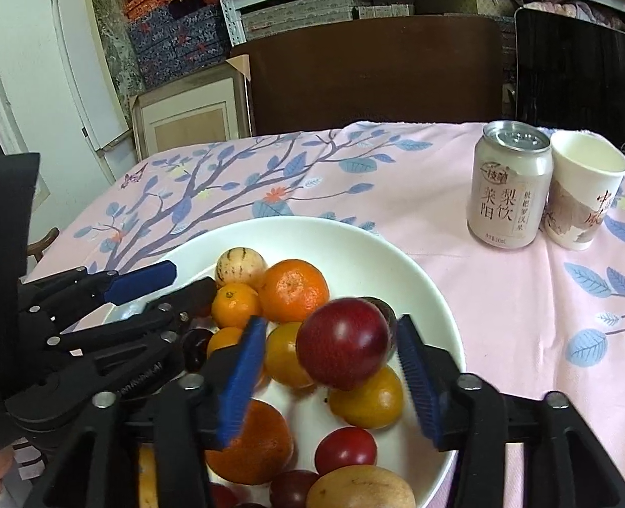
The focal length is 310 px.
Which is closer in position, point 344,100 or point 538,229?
point 538,229

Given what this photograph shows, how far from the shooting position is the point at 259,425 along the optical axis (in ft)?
0.41

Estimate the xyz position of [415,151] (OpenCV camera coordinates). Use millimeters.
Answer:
(121, -121, 342)

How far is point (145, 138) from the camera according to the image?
3.868ft

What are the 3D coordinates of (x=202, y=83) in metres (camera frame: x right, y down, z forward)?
(-0.422, -0.630, 0.988)

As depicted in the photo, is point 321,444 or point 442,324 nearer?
point 321,444

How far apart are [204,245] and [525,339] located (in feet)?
0.83

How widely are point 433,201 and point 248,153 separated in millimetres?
271

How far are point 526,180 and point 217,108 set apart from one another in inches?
42.51

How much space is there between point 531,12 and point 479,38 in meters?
0.19

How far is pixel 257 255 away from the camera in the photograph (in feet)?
0.72

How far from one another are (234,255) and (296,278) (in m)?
0.06

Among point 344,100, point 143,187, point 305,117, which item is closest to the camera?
point 143,187

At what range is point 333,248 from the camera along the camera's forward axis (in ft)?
0.75

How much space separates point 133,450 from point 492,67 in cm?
101.8

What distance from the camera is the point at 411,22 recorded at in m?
0.68

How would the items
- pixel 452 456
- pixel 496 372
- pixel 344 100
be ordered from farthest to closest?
pixel 344 100 > pixel 496 372 > pixel 452 456

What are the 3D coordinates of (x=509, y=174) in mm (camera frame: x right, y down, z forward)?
(133, -53, 175)

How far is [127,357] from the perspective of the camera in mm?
108

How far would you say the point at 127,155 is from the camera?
4.099 feet

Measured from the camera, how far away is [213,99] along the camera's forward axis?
99.5 centimetres

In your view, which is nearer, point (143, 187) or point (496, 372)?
point (496, 372)

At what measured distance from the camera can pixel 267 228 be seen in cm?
25.0
